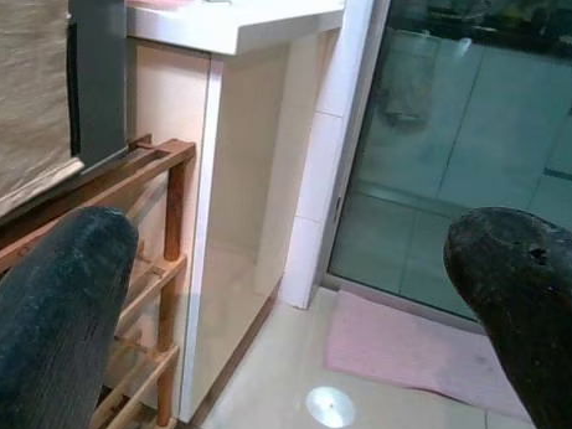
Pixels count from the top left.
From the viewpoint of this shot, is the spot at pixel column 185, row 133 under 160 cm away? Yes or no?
yes
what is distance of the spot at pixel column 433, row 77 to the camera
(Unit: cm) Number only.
119.2
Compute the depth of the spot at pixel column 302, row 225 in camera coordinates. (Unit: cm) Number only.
126.1
